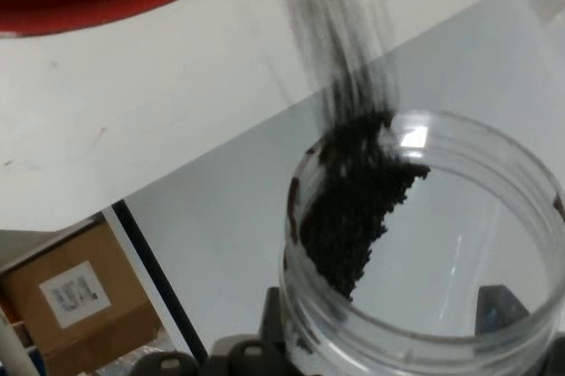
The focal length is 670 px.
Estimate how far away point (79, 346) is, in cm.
121.0
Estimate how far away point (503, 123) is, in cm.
97.0
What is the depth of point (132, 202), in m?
1.113
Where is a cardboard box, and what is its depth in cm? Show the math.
Location: (75, 302)
Edges: (51, 249), (110, 360)
Apparent size = √((110 - 51)² + (360 - 249)²) = 126 px
Physical size ≈ 22.6 cm
Depth = focal length · physical size / apparent size = 670 · 22.6 / 126 = 120.2 cm
